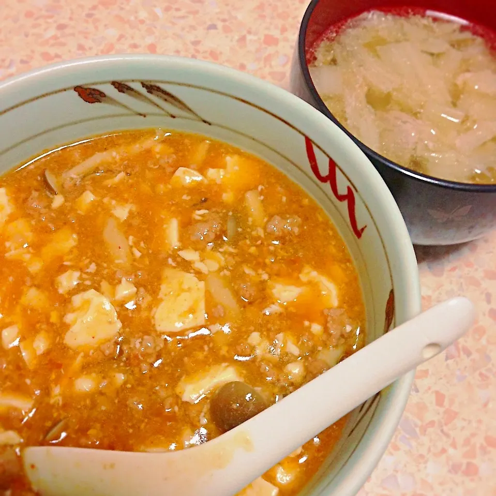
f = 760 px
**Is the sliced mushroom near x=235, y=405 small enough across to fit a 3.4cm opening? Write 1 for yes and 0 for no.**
1

